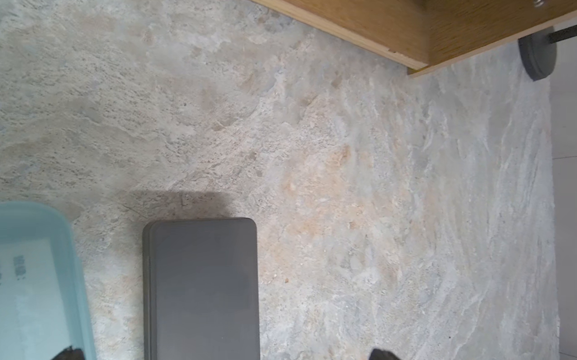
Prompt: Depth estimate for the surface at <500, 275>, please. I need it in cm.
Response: 48.0

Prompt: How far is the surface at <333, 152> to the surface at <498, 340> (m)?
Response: 0.373

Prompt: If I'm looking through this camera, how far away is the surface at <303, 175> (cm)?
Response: 25.5

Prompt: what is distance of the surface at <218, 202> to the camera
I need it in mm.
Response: 203

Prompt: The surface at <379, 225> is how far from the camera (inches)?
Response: 12.4

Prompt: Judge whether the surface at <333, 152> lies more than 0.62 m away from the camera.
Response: no

